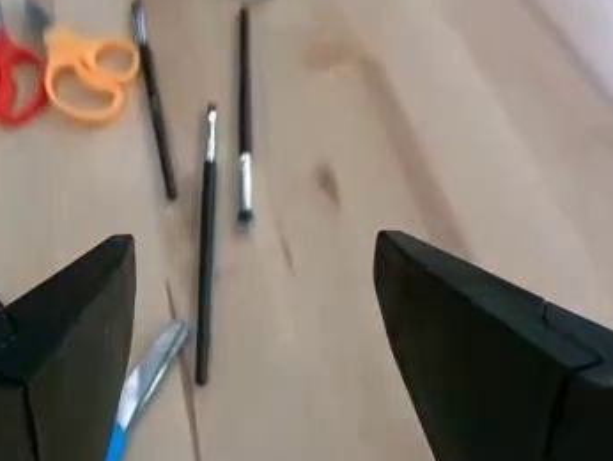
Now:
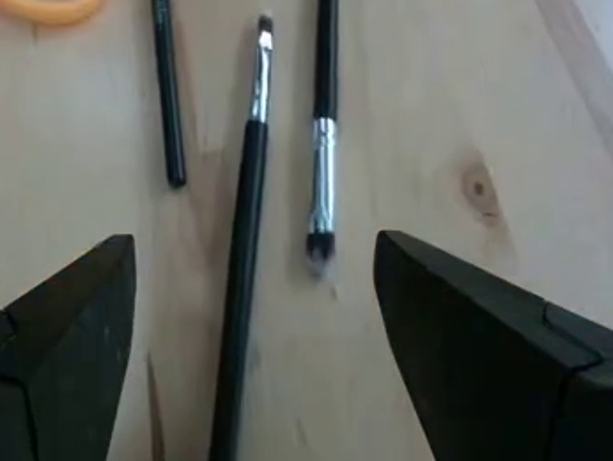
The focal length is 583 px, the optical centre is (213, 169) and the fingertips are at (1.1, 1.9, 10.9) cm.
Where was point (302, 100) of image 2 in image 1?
[233, 145]
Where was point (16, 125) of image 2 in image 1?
[86, 180]
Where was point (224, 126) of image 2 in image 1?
[192, 165]
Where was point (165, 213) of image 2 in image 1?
[167, 213]
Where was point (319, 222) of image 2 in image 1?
[244, 205]
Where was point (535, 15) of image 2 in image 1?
[363, 80]
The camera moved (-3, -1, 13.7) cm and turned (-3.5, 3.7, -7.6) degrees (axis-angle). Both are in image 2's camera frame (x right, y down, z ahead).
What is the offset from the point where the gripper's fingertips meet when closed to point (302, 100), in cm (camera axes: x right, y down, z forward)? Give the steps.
Same point in image 1: (233, 145)
Lens distortion: small
Without the rotation = (233, 145) rotated by (3.5, -3.7, 7.6) degrees = (201, 110)
Disparity in x = 201 - 302 = -101 px
Pixels from centre = 201 - 213 = -12 px
Depth = (focal length · move right - pixels from centre · move ahead) / disparity = (583 · (-3) - (-12) · 13.7) / (-101) = (-1749 - (-164.4)) / (-101) = -1584.6 / (-101) = 15.7 cm
Right of the camera = (x - centre x) · depth / focal length = (302 - 213) · 15.7 / 583 = 2.4 cm
Down from the camera = (y - centre y) · depth / focal length = (100 - 169) · 15.7 / 583 = -1.9 cm
Offset = (right, down, depth) - fingertips = (2.4, -1.9, 15.7) - (1.1, 1.9, 10.9) = (1.3, -3.8, 4.8) cm
Between the fingers? no
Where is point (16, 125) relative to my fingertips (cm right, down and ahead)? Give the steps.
Same point in image 1: (86, 180)
Lens distortion: small
Without the rotation = (86, 180) rotated by (3.5, -3.7, 7.6) degrees = (48, 125)
Disparity in x = 48 - 16 = 32 px
Pixels from centre = 48 - 213 = -165 px
Depth = (focal length · move right - pixels from centre · move ahead) / disparity = (583 · (-3) - (-165) · 13.7) / 32 = (-1749 - (-2260.5)) / 32 = 511.5 / 32 = 16.0 cm
Right of the camera = (x - centre x) · depth / focal length = (16 - 213) · 16.0 / 583 = -5.4 cm
Down from the camera = (y - centre y) · depth / focal length = (125 - 169) · 16.0 / 583 = -1.2 cm
Offset = (right, down, depth) - fingertips = (-5.4, -1.2, 16.0) - (1.1, 1.9, 10.9) = (-6.5, -3.1, 5.1) cm
Between the fingers? no
